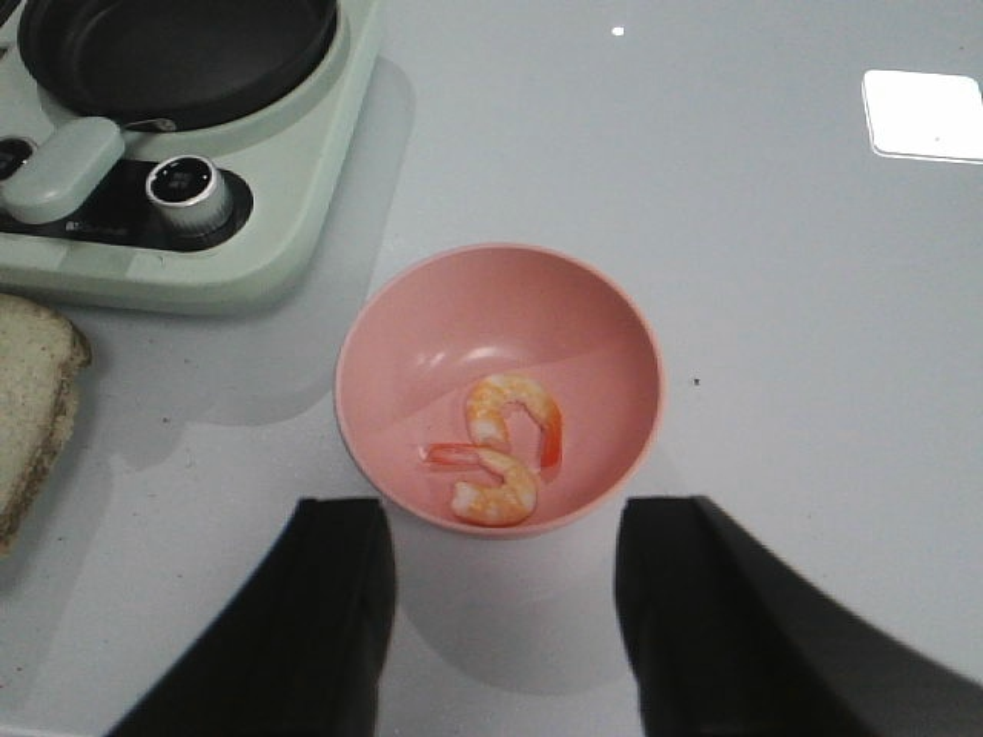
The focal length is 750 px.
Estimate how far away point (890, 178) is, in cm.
43.4
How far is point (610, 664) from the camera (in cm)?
30.7
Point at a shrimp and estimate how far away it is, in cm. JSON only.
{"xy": [486, 505], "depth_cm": 31.6}
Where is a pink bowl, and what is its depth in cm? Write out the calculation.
Position in the image: (489, 307)
Endpoints: (408, 508), (589, 267)
Size in pixels = √((589 - 408)² + (508 - 267)²) = 301 px
True size ≈ 12.9 cm
Depth = focal length × true size / size in pixels = 750 × 12.9 / 301 = 32.1 cm
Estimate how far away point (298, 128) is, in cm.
38.1
